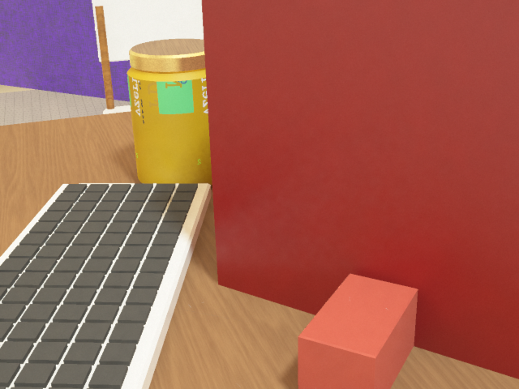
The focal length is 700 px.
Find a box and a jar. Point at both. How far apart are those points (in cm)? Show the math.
Box: at (358, 336), depth ~ 33.8 cm
Jar: at (170, 112), depth ~ 57.4 cm
Offset across the image ~ 18.3 cm
Depth offset = 57.4 - 33.8 = 23.6 cm
Total distance = sqrt(offset across the image**2 + depth offset**2) = sqrt(18.3**2 + 23.6**2) = 29.9 cm
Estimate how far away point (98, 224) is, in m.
0.52
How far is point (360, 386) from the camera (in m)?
0.33
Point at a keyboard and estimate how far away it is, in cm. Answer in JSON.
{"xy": [96, 284], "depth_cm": 43.4}
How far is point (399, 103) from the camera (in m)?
0.35
